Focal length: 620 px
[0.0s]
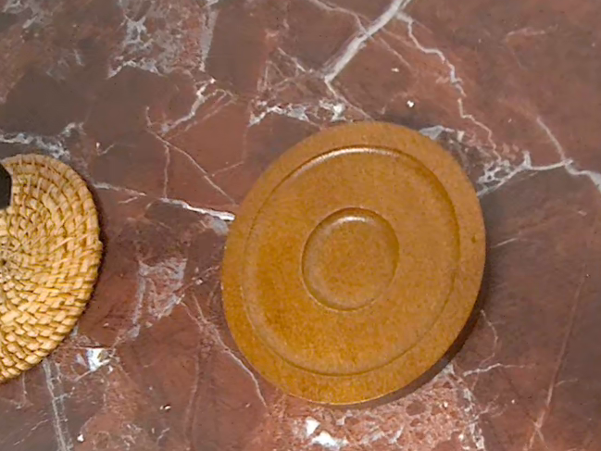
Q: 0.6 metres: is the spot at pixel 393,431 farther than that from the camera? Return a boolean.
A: False
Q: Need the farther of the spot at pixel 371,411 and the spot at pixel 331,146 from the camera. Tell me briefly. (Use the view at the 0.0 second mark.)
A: Looks like the spot at pixel 331,146.
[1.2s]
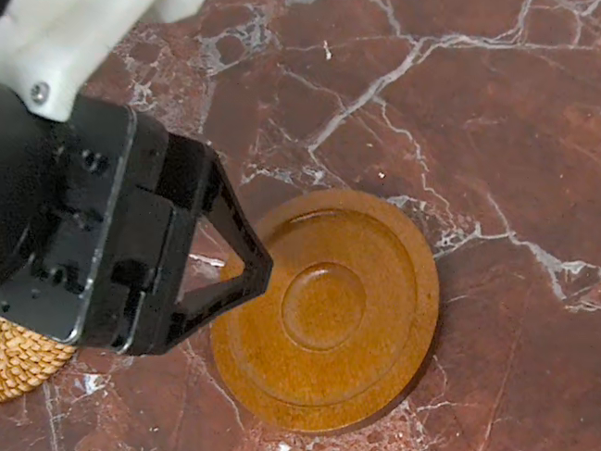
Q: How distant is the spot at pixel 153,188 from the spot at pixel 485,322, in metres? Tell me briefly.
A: About 0.147 metres.
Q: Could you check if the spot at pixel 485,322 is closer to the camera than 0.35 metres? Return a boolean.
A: True
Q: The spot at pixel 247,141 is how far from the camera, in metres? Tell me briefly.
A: 0.358 metres.
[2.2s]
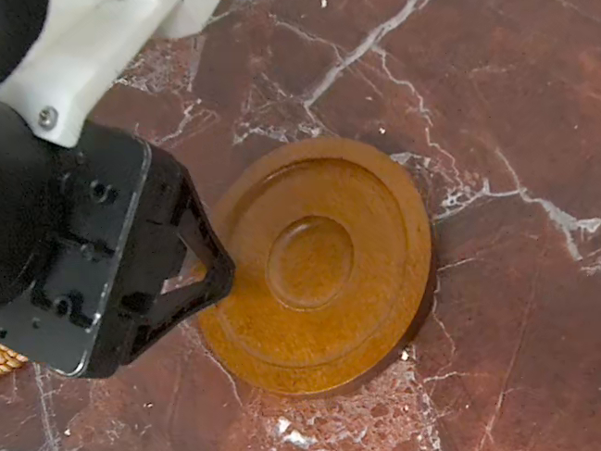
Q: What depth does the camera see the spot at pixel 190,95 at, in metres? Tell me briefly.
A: 0.352 metres from the camera.
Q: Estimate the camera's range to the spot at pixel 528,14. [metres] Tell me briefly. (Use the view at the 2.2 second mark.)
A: 0.292 metres, roughly.
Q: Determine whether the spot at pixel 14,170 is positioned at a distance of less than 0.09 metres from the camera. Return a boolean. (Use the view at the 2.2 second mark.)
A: False
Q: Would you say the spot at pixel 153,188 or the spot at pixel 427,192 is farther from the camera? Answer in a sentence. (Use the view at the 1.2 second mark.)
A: The spot at pixel 427,192 is further.
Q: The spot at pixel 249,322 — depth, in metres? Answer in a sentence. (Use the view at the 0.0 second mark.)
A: The camera is 0.257 metres from the spot at pixel 249,322.
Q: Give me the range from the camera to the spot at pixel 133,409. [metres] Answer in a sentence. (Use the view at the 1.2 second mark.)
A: It's 0.314 metres away.
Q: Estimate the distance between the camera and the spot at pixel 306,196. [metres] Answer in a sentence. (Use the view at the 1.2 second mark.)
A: The camera is 0.316 metres from the spot at pixel 306,196.
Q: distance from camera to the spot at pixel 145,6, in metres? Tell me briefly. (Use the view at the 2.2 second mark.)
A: 0.212 metres from the camera.
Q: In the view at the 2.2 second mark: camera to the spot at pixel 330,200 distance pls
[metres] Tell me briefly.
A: Close to 0.284 metres.
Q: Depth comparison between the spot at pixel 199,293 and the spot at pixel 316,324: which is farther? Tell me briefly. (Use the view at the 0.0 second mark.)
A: The spot at pixel 199,293, by depth.
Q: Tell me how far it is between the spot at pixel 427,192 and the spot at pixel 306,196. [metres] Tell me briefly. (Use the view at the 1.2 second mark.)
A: About 0.058 metres, straight-line.
